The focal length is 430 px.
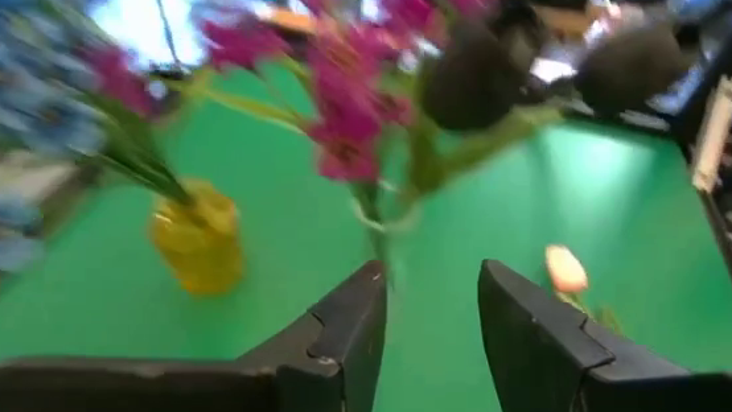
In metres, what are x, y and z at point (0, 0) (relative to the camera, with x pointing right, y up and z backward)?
(-0.173, 0.097, -0.210)

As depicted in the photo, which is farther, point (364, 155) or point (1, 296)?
point (1, 296)

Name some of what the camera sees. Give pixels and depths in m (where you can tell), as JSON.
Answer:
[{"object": "green table", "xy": [593, 190], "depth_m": 0.564}, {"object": "clear vase", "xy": [385, 234]}, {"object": "pink tulip bud", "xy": [566, 268], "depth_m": 0.429}]

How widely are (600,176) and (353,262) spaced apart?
383mm

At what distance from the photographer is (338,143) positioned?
186 millimetres

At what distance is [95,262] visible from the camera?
0.431 metres

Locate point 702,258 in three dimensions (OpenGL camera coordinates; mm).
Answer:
(403, -62, -489)

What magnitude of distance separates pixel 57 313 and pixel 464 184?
452mm

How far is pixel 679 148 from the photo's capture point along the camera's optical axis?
64.8cm

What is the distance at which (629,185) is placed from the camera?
577 mm

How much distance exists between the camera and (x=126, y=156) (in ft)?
0.893

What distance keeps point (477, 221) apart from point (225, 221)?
0.941 ft

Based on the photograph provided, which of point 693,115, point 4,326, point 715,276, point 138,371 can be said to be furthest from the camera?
point 693,115

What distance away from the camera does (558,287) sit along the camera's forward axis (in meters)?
0.425

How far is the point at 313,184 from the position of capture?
531 millimetres

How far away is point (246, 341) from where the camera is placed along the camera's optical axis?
38.2 cm

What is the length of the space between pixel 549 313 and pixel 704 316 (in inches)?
19.49

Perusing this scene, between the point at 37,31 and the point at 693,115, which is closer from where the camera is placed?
the point at 37,31
